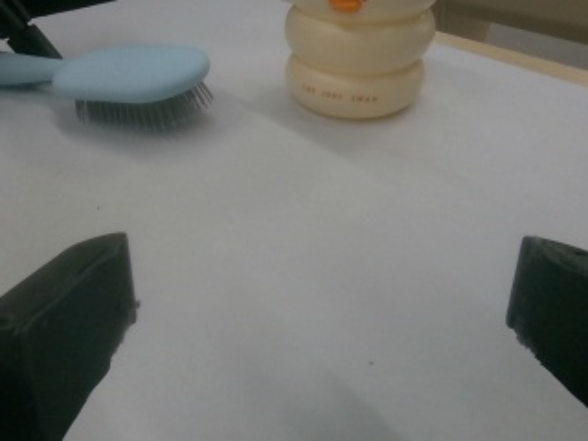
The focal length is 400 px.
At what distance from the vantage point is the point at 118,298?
7.6cm

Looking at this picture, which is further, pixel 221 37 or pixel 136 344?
pixel 221 37

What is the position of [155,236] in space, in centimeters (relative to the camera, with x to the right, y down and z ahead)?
(-7.1, 0.8, 20.2)

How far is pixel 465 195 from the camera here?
0.751 ft

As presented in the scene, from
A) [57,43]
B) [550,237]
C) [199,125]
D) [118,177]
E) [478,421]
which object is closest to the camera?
[478,421]

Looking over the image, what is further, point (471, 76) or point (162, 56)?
point (471, 76)

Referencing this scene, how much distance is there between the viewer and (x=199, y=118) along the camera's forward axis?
288 mm

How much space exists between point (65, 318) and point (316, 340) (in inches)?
4.48

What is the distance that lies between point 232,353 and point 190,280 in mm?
43

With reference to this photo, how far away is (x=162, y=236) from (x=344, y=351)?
10.7 centimetres

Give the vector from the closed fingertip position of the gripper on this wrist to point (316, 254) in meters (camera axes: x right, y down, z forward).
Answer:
(0.006, 0.010, 0.082)

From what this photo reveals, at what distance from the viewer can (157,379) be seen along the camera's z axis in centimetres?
14.8

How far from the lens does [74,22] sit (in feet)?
1.462

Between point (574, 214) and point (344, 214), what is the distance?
124 millimetres

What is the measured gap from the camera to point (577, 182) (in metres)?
0.239

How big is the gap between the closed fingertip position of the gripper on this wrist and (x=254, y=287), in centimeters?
7.5

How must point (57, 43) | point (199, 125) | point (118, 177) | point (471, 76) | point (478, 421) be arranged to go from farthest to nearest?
point (57, 43) → point (471, 76) → point (199, 125) → point (118, 177) → point (478, 421)

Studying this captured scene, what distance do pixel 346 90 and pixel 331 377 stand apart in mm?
190

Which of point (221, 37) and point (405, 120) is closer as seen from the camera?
point (405, 120)

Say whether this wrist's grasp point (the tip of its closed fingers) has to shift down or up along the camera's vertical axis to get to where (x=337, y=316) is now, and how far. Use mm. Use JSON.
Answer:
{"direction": "down", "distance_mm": 34}

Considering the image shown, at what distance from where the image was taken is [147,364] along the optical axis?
0.152 metres

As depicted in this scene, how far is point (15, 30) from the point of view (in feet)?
1.007

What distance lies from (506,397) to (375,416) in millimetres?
49

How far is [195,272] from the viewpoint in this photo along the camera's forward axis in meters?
0.186

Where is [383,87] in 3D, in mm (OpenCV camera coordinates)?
(59, -89, 269)

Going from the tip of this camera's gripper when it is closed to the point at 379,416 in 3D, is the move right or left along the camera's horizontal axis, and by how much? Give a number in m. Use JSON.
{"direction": "right", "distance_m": 0.024}

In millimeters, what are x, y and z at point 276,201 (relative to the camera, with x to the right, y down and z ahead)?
(-10, -11, 223)
